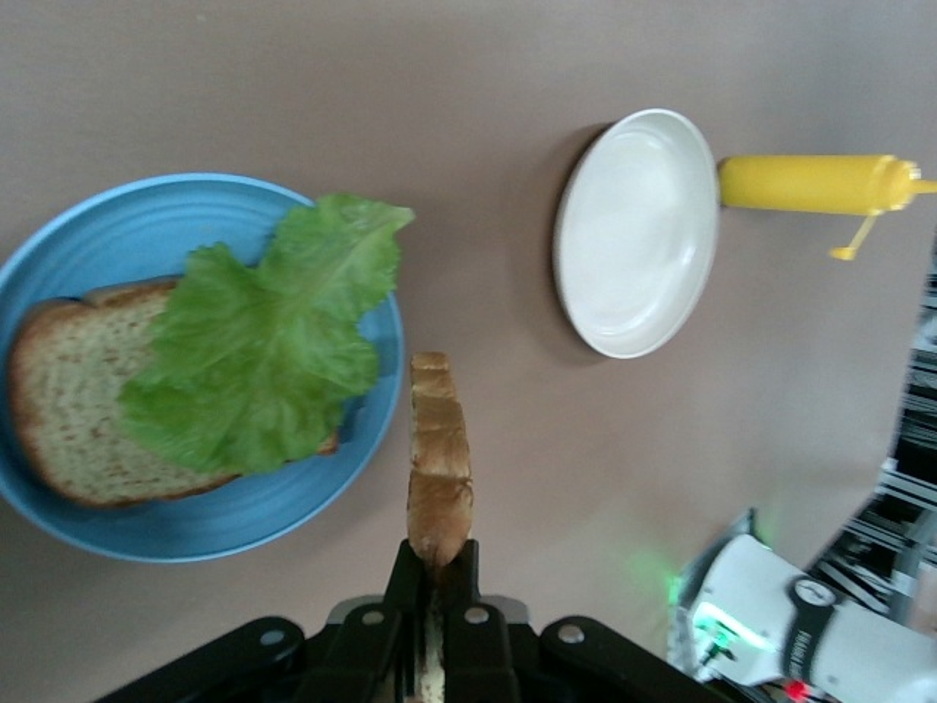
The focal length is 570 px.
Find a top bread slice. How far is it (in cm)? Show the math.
Pixel: (439, 462)
Endpoints: (412, 465), (470, 465)
Size in the image = 470 - 412 = 58 px
Real size ≈ 1.6 cm
Distance = focal length · real size / size in the image = 570 · 1.6 / 58 = 15.7 cm
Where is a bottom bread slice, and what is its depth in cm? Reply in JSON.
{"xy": [72, 396], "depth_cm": 25.0}
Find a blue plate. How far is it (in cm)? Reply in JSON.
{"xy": [88, 249], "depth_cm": 24.7}
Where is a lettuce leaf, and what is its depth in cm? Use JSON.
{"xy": [262, 343], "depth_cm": 28.5}
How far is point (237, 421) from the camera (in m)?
0.291
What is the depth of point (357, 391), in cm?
32.3
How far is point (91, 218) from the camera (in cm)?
24.2
